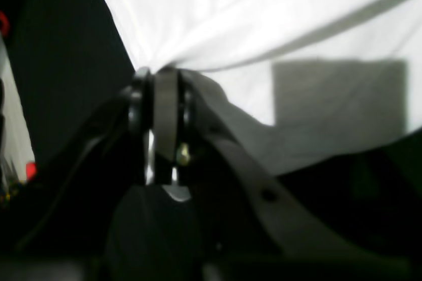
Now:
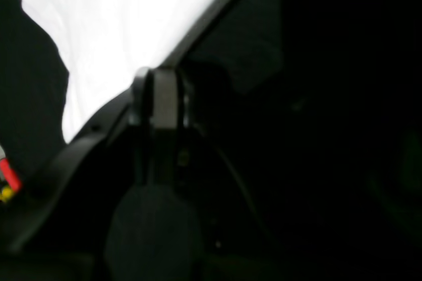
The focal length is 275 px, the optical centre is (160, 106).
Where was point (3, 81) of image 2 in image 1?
[70, 93]
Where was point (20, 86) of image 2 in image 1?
[94, 106]
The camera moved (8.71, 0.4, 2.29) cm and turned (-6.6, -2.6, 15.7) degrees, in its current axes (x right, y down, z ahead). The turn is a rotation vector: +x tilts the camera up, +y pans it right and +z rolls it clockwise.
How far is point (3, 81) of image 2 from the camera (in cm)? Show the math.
Same point in image 1: (70, 93)
Lens distortion: small
Corrected for the turn = (70, 93) rotated by (6.6, 2.6, -15.7) degrees = (78, 85)
Shift in x = 78 - 3 = 75 px
Pixels from centre = 78 - 160 = -82 px
Depth = (focal length * move right - pixels from centre * move ahead) / shift = (275 * 8.71 - (-82) * 2.29) / 75 = (2395.25 - (-187.78)) / 75 = 2583.03 / 75 = 34.4 cm
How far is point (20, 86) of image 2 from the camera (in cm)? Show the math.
Same point in image 1: (94, 106)
Lens distortion: small
Corrected for the turn = (94, 106) rotated by (6.6, 2.6, -15.7) degrees = (105, 91)
Shift in x = 105 - 20 = 85 px
Pixels from centre = 105 - 160 = -55 px
Depth = (focal length * move right - pixels from centre * move ahead) / shift = (275 * 8.71 - (-55) * 2.29) / 85 = (2395.25 - (-125.95)) / 85 = 2521.2 / 85 = 29.7 cm
